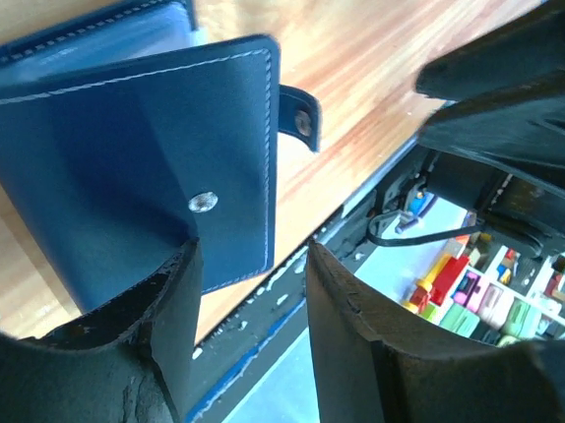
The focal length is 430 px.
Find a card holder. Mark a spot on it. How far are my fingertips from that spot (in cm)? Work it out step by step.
Where the fingertips would meet: pixel (254, 248), depth ≈ 14.9 cm
Card holder: pixel (127, 145), depth ≈ 11.0 cm
Forward = object depth − fingertip depth = 11.0 − 14.9 = -3.9 cm
Right of the fingertips ≈ -3.3 cm
Down from the fingertips ≈ -3.1 cm
Total distance = √(forward² + right² + down²) = √((-3.9)² + (-3.3)² + (-3.1)²) = 6.0 cm
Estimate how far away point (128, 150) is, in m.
0.111
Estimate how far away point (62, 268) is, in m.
0.131
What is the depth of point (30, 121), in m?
0.096
